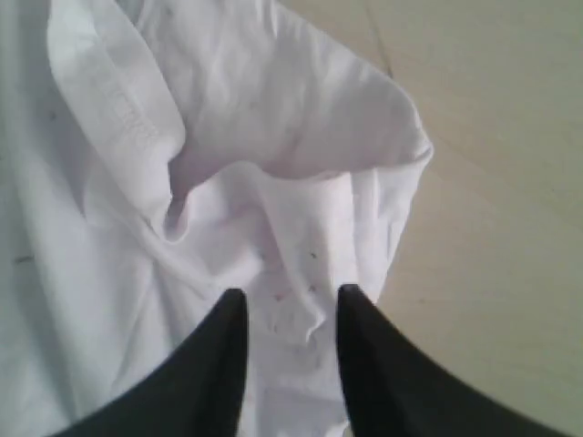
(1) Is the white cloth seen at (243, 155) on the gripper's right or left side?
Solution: Left
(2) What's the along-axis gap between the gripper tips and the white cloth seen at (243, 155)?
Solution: 0.087 metres
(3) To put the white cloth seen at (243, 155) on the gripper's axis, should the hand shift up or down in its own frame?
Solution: Up
